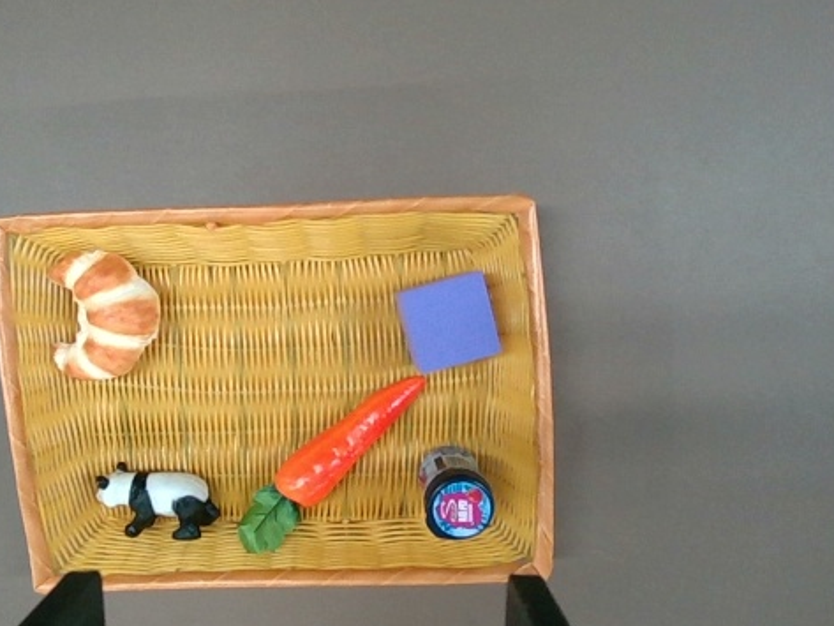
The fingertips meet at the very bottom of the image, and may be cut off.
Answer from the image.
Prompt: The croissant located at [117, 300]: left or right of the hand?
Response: left

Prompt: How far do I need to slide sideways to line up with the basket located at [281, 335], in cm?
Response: 4.4 cm left

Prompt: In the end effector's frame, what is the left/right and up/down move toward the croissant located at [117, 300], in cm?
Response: 16.1 cm left, then 7.4 cm up

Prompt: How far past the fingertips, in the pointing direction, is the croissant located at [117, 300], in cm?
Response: ~34.8 cm

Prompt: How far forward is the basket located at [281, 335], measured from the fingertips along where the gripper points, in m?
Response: ~0.394 m

